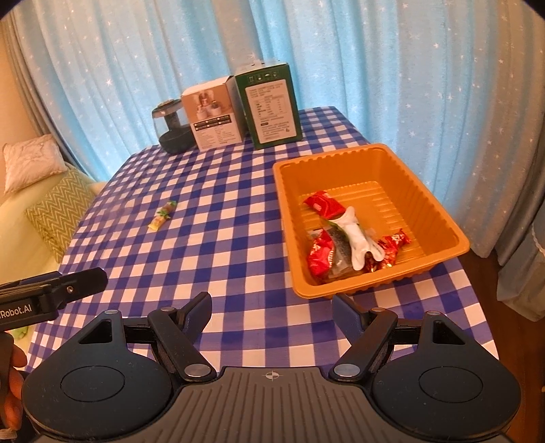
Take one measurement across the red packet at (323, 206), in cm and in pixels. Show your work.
Actual size ≈ 3.4 cm
Edges: (318, 213), (331, 197)
Size in the image = sqrt((331 - 318)^2 + (213 - 197)^2) = 21 px
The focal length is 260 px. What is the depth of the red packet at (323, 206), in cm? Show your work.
Distance from the camera = focal length * actual size / size in the image = 260 * 3.4 / 21 = 42.1 cm
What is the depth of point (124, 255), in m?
0.454
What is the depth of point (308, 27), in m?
0.597
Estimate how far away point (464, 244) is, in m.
0.235
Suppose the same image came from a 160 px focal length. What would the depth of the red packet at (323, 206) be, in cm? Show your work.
Distance from the camera = focal length * actual size / size in the image = 160 * 3.4 / 21 = 25.9 cm
